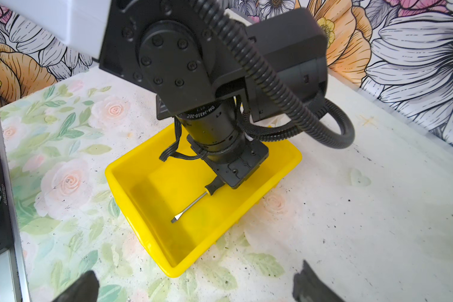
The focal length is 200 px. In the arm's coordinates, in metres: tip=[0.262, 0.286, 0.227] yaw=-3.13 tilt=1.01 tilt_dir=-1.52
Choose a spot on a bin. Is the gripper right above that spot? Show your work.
Bin: at (173, 272)
Going straight down, the gripper lands at: (204, 289)
Gap right in the image: about -0.033 m
Gap up in the image: about 0.014 m
Image right, in the arm's axes = (cos(yaw), sin(yaw)) = (cos(-3.13), sin(-3.13)) = (-1.000, -0.012)
Image up, in the arm's axes = (-sin(yaw), cos(yaw)) = (0.012, -1.000)
Move = gap right * image right + gap up * image up = -0.033 * (-1.000, -0.012) + 0.014 * (0.012, -1.000) = (0.033, -0.014) m
Target = tip + move = (0.262, 0.286) + (0.033, -0.014) = (0.295, 0.272) m
Distance to move = sqrt(0.033^2 + (-0.014)^2) = 0.036 m
Lined up (within 0.02 m)? 0.036 >= 0.02, so no
